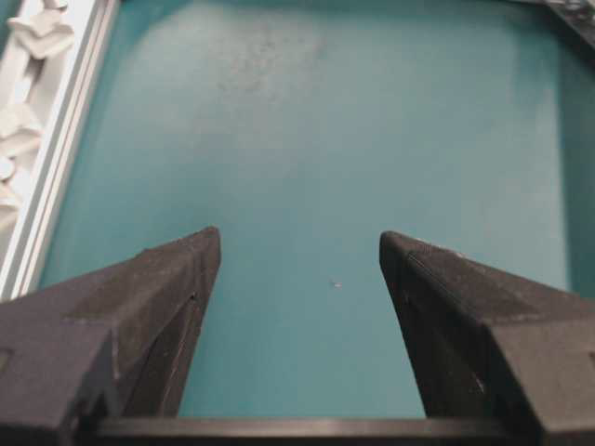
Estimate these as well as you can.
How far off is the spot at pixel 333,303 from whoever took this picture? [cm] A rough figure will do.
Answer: 24
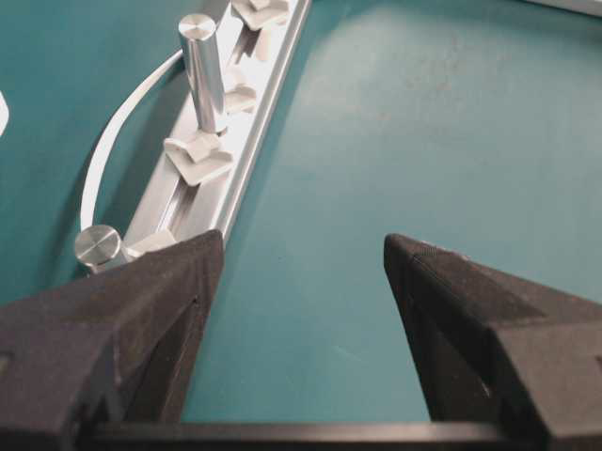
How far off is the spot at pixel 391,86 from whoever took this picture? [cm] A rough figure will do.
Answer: 28
